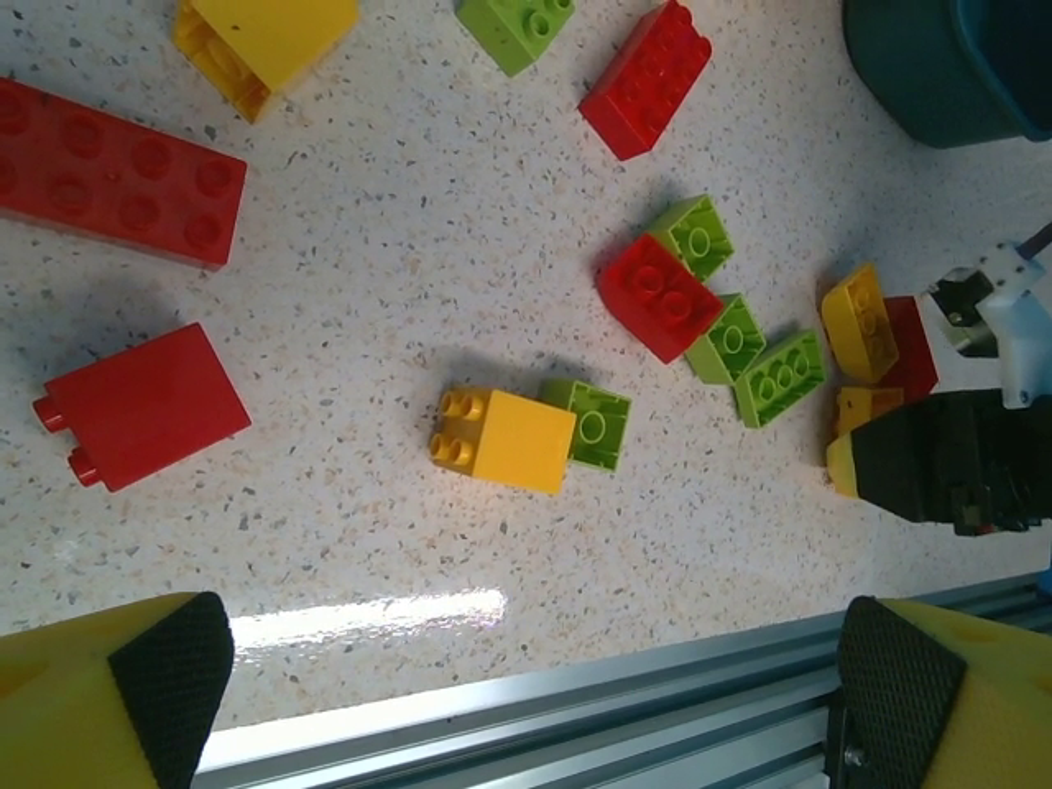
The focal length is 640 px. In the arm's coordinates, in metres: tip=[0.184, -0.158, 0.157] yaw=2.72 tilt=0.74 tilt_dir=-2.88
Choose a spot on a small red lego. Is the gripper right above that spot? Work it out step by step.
Small red lego: pixel (96, 173)
Where the gripper would land: (285, 482)
Gap right in the picture: about -0.052 m
Gap up in the picture: about 0.089 m
Picture right, in the arm's axes = (cos(yaw), sin(yaw)) = (cos(2.72), sin(2.72)) = (-0.912, 0.409)
Picture up, in the arm's axes = (-sin(yaw), cos(yaw)) = (-0.409, -0.912)
Move = gap right * picture right + gap up * picture up = -0.052 * (-0.912, 0.409) + 0.089 * (-0.409, -0.912) = (0.011, -0.102) m
Goal = tip + move = (0.184, -0.158) + (0.011, -0.102) = (0.195, -0.260) m
Length of the move = sqrt(0.011^2 + (-0.102)^2) = 0.103 m
Lined up (within 0.02 m)? 0.103 >= 0.02, so no
